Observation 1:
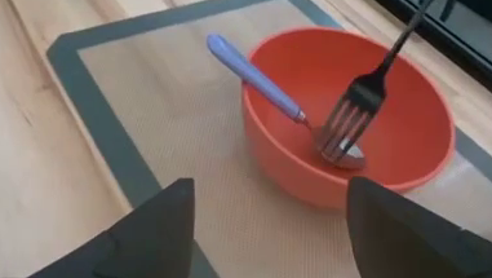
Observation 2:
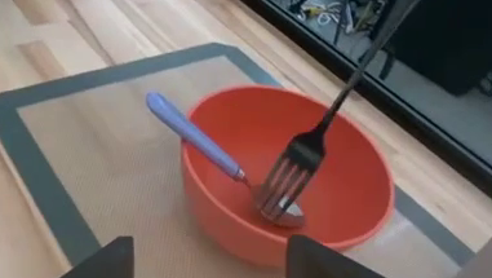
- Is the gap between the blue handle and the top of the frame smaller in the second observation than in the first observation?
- no
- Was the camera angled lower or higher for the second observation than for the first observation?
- higher
